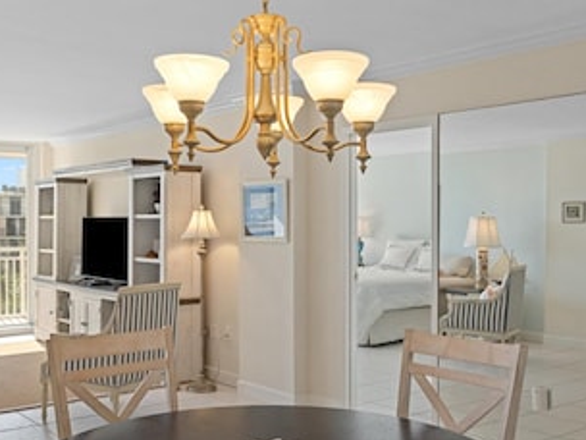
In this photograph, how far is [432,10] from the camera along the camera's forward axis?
140 inches

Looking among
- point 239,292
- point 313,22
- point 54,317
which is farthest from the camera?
point 54,317

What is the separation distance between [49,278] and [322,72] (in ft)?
21.0

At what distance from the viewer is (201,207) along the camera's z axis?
6214 mm

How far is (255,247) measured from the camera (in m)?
5.54

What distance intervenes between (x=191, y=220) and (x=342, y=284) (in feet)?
5.02

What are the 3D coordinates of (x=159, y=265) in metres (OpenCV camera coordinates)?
(-1.16, 0.39, 6.36)

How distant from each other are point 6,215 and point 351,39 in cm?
596

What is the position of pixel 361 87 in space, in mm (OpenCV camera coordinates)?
(212, -414, 2364)

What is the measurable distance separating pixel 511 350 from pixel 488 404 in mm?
192

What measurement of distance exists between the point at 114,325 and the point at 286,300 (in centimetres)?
125

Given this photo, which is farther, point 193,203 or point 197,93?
point 193,203

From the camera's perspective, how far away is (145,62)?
4.58m

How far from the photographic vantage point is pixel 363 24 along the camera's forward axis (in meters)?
3.76

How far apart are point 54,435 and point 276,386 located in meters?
1.60

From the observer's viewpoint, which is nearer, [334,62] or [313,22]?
[334,62]

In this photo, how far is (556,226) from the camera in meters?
4.11

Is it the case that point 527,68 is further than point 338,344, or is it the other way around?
point 338,344

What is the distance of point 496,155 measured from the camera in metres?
4.29

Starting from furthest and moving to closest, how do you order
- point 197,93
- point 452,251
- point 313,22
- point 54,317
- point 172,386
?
1. point 54,317
2. point 452,251
3. point 313,22
4. point 172,386
5. point 197,93

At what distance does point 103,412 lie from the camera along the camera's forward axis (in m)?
2.48

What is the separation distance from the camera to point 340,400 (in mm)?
5062

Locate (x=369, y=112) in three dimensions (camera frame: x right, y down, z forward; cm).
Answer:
(24, -34, 238)
